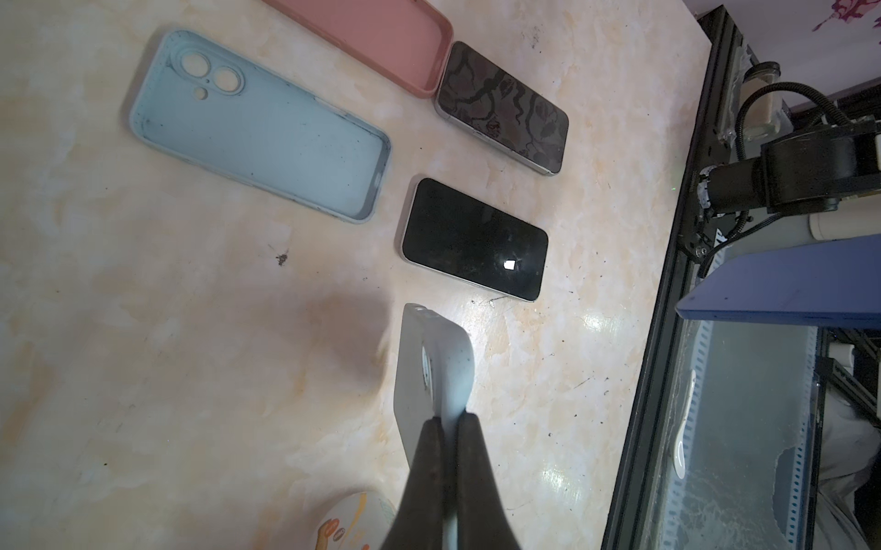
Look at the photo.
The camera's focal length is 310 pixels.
The physical width of the light blue phone case near (231, 119) comes out to 7.9 centimeters.
In terms of distance to the camera, between the light blue phone case near (231, 119) and the pink case near (396, 35) the larger belongs to the pink case.
